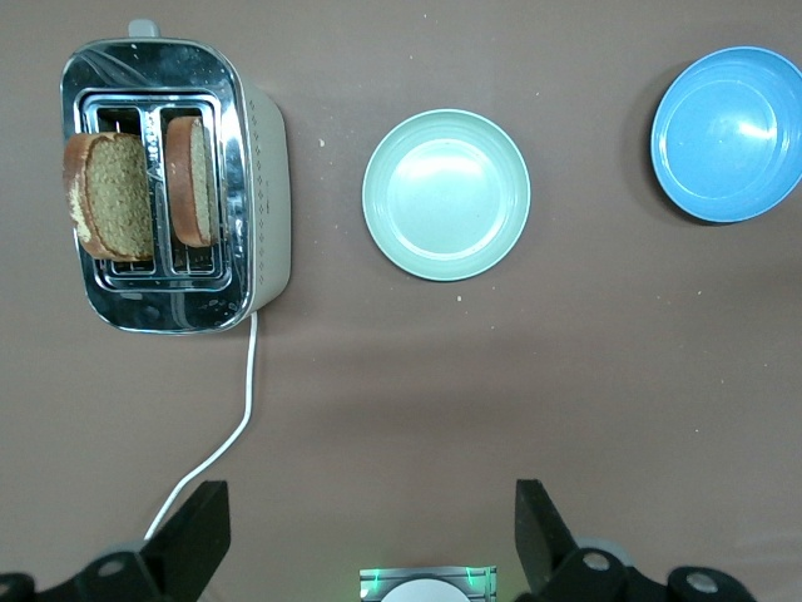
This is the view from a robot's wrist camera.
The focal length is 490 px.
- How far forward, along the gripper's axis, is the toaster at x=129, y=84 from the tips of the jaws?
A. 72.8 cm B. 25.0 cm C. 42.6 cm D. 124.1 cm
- B.
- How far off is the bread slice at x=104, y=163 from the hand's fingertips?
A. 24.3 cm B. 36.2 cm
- B.
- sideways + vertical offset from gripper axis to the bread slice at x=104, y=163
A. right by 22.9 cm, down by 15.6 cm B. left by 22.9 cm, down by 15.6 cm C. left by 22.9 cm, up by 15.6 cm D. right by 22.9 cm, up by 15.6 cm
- C.
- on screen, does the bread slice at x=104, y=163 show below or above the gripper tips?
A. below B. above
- B.
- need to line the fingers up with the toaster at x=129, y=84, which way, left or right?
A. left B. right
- A.
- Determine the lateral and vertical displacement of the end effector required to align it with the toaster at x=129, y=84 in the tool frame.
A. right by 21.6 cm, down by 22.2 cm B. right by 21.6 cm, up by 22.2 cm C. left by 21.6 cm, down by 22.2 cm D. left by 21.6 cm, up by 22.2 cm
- D.
